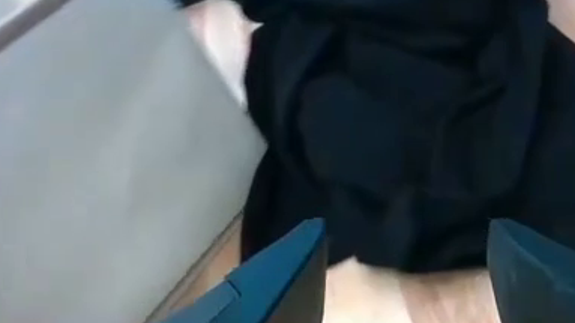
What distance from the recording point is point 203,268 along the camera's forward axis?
37.4cm

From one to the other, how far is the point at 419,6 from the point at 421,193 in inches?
4.77

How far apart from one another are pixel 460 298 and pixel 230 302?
0.243 meters

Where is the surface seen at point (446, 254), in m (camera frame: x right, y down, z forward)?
(0.094, 0.055, 0.275)

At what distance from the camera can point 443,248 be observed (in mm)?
277

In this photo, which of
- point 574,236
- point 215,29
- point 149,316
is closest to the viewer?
point 574,236

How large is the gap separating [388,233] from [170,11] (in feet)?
0.595

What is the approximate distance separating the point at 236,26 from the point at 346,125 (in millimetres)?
304

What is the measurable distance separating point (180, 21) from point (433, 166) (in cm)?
17.6

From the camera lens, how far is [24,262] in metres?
0.284

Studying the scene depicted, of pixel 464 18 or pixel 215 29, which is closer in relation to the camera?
pixel 464 18

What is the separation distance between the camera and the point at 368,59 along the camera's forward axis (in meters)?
0.325

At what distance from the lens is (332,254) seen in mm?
331

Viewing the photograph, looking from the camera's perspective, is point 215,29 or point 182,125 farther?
point 215,29

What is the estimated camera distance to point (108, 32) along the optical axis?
0.273 m

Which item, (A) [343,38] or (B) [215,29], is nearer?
(A) [343,38]

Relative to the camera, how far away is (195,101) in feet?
1.068

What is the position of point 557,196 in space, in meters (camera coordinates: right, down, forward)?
(0.164, 0.021, 0.274)

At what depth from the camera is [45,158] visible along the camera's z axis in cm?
27.3

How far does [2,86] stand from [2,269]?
0.097 m

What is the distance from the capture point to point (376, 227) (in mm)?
294

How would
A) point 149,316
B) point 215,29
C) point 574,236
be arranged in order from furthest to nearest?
1. point 215,29
2. point 149,316
3. point 574,236

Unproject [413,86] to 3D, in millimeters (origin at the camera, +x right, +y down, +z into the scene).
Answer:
(84, -50, 316)
